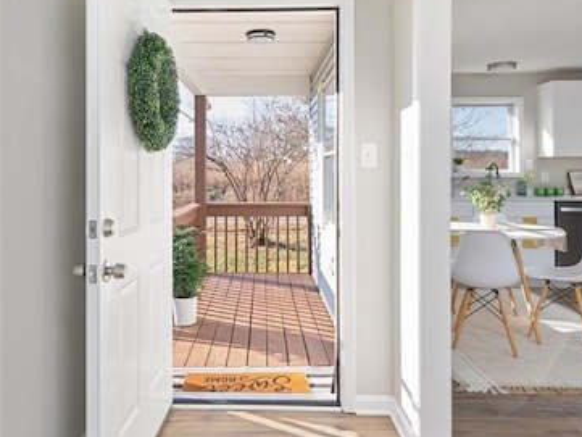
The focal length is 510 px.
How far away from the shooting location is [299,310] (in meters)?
4.69

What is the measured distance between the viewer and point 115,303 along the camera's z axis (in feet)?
5.93

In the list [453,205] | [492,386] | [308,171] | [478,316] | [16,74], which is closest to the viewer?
[16,74]

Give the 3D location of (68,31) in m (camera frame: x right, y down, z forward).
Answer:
(-0.87, -0.73, 1.89)

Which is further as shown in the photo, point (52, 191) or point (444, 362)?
point (444, 362)

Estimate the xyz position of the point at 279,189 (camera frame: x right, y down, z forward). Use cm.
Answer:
(-19, -48, 824)

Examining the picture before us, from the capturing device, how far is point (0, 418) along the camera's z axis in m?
1.51

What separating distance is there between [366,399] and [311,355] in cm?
87

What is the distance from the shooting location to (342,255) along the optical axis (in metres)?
2.65

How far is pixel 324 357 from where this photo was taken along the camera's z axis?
3.53 metres

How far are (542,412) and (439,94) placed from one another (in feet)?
5.87

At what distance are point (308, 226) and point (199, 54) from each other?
2620 mm

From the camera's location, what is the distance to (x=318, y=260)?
18.7 feet

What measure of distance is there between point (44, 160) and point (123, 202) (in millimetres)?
316

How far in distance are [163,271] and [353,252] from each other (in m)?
0.95

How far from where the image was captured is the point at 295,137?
817 cm

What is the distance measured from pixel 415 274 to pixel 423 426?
62cm

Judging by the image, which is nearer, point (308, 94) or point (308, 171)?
point (308, 94)

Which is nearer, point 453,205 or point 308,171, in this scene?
point 453,205

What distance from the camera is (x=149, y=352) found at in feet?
7.45

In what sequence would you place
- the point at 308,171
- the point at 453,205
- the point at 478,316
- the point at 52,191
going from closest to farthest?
the point at 52,191
the point at 478,316
the point at 453,205
the point at 308,171

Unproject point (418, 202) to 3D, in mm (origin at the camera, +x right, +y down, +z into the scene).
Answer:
(524, -74, 2184)

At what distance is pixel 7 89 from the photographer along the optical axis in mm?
1464
